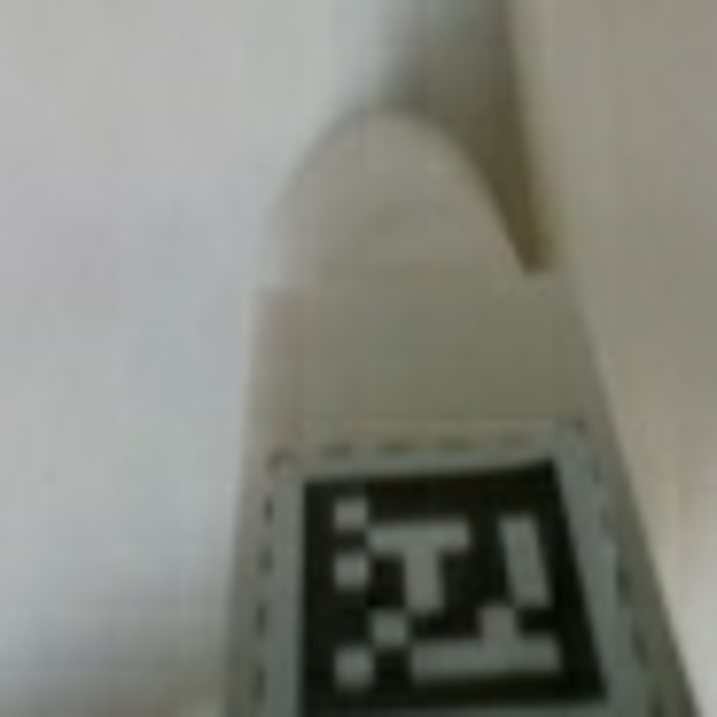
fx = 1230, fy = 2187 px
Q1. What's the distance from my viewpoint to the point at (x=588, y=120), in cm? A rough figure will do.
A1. 12

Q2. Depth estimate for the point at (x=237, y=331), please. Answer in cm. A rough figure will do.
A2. 15

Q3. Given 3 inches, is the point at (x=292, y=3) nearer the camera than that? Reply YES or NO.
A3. NO

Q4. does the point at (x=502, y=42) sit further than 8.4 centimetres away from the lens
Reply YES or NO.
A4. YES

